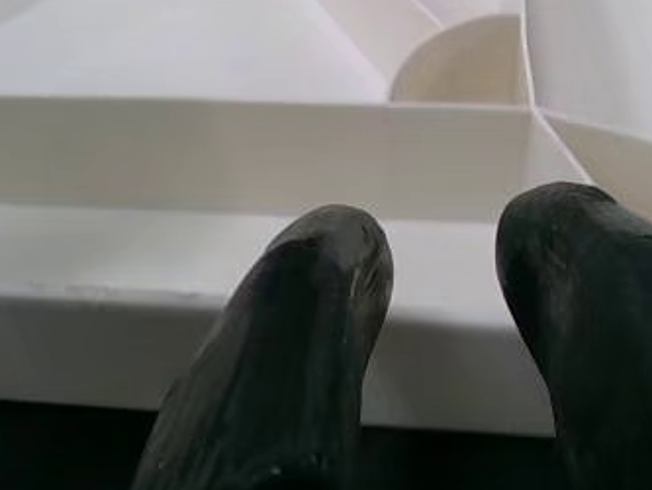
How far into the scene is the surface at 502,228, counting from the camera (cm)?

10.2 centimetres

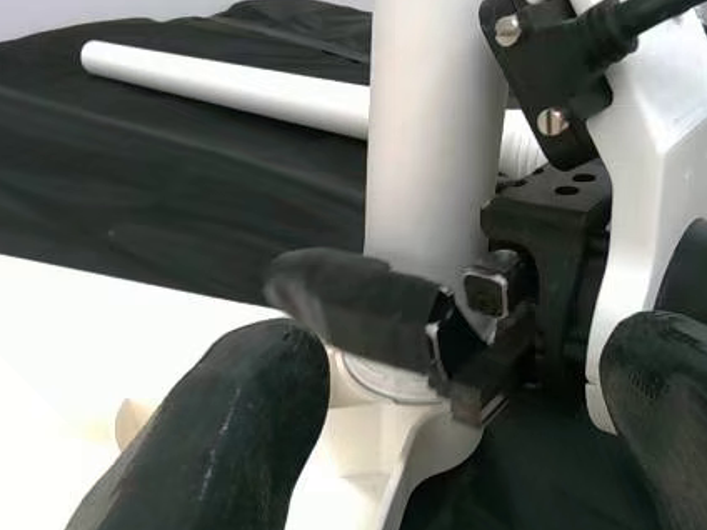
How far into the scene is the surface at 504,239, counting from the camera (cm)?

16.5 centimetres

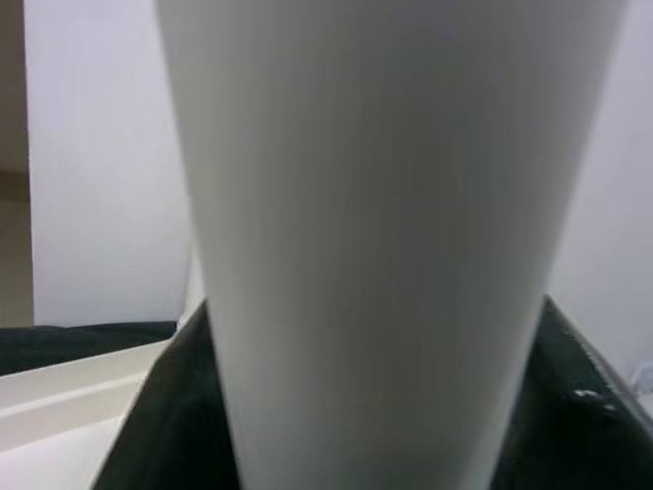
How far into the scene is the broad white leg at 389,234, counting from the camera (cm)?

5.5 centimetres

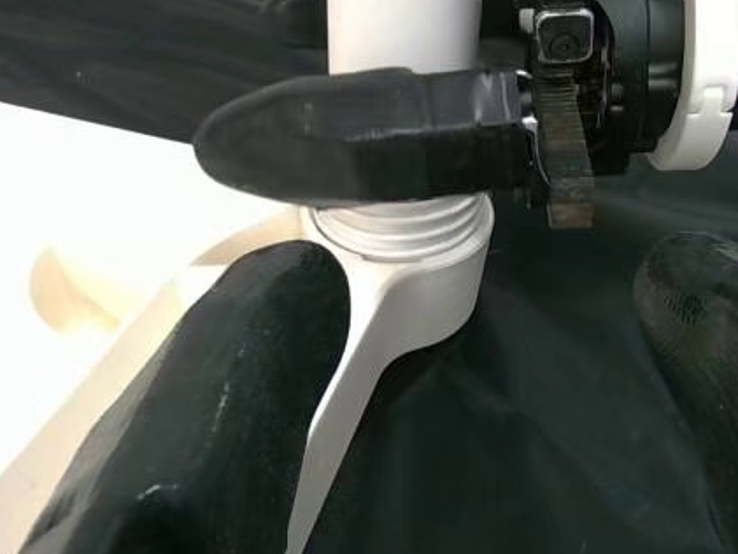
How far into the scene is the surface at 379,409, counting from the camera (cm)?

21.3 centimetres

